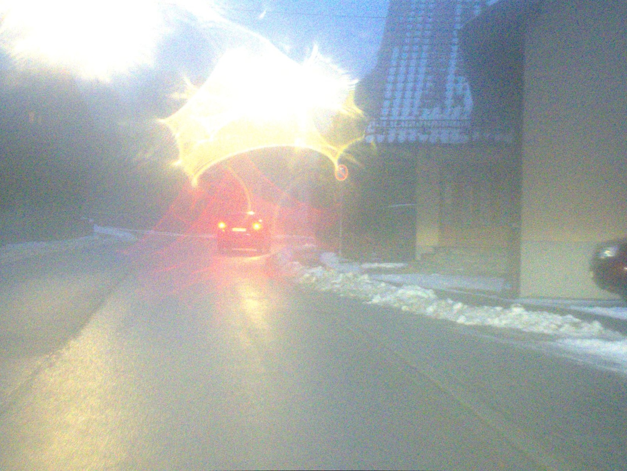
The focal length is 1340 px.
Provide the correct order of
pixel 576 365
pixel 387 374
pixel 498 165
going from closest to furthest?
pixel 387 374
pixel 576 365
pixel 498 165

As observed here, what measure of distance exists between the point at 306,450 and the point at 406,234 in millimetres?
27874

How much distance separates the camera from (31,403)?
10724 mm

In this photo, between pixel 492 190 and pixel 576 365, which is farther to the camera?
pixel 492 190

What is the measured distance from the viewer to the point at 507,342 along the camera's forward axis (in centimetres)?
1633

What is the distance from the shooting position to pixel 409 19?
1365 inches

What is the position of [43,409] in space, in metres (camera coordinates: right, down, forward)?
(-2.10, 1.34, 10.45)

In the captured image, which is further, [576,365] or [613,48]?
[613,48]

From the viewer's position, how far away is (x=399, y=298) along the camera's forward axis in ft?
75.7

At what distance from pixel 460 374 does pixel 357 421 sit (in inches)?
126

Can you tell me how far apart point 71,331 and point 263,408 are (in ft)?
23.8

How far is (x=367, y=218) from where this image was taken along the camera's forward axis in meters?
36.0

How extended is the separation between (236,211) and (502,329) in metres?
31.2

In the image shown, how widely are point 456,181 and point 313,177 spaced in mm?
4992

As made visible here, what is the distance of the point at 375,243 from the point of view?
3618cm

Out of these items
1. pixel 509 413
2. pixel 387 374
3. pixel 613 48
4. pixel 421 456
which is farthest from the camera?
pixel 613 48

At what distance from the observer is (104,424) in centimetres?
958

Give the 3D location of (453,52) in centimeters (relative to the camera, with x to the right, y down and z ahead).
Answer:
(345, -448, 3306)

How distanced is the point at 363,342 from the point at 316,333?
66.2 inches

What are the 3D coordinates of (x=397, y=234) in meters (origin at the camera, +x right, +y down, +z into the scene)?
(2.29, -0.04, 36.47)

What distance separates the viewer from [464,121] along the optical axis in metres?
30.4

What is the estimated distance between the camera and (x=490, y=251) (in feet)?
101

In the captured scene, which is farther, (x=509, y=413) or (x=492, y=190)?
(x=492, y=190)
